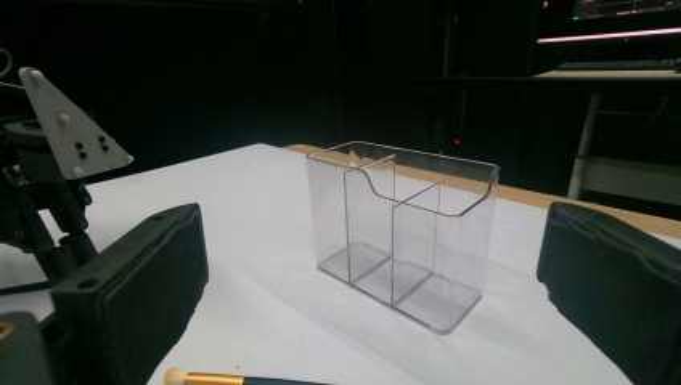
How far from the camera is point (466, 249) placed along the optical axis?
21.1cm

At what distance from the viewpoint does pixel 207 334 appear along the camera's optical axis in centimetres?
23.8

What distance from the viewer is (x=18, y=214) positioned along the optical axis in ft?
0.827

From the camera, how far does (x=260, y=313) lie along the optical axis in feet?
0.840

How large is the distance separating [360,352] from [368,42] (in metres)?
1.554

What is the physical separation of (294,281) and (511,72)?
1488 mm

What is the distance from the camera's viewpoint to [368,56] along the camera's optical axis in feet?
5.192

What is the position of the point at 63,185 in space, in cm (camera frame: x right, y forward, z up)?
(-23.2, 29.1, 0.6)

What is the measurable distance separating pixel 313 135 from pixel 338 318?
1.410 meters

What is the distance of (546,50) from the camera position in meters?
1.440

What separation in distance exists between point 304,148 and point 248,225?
0.397 meters

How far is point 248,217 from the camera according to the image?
413 millimetres

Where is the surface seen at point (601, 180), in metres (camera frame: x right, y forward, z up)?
(1.082, 1.433, 0.049)

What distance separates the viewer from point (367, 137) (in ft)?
5.463

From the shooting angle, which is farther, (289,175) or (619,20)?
(619,20)

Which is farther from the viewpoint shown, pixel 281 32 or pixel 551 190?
pixel 551 190

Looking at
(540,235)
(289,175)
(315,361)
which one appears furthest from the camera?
(289,175)
